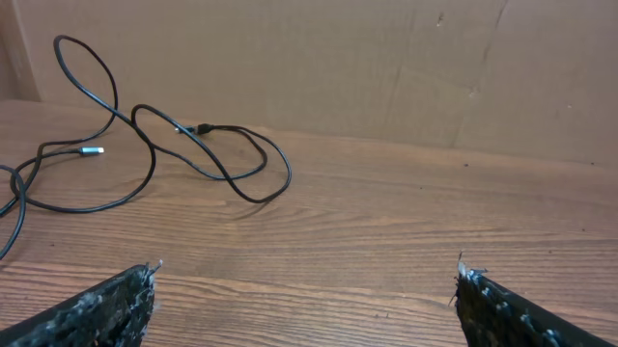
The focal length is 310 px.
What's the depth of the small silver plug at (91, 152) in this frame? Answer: roughly 0.452 m
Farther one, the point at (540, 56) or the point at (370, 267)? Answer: the point at (540, 56)
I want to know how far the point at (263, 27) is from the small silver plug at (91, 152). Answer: roughly 0.334 m
